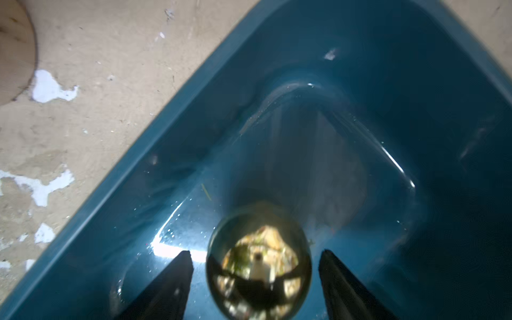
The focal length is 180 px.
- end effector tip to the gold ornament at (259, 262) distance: 0.013m
